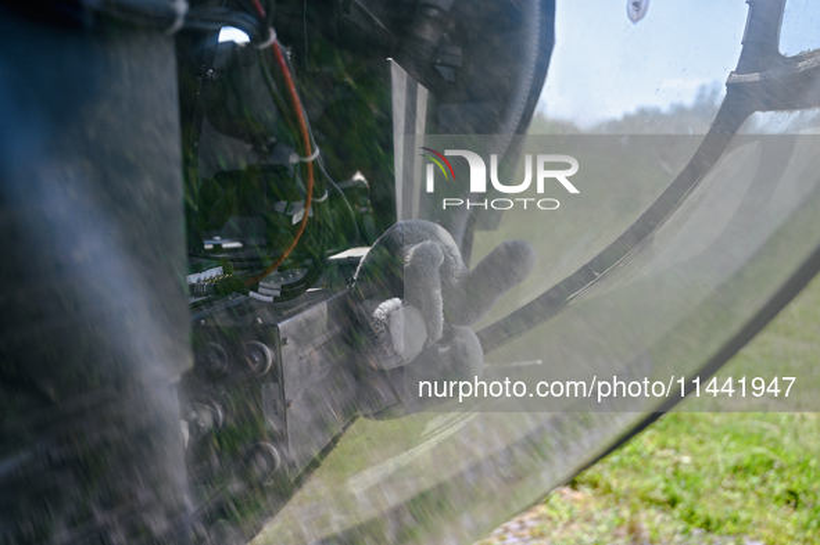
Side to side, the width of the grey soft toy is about 6.6 in.
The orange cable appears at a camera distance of 28.5 in.
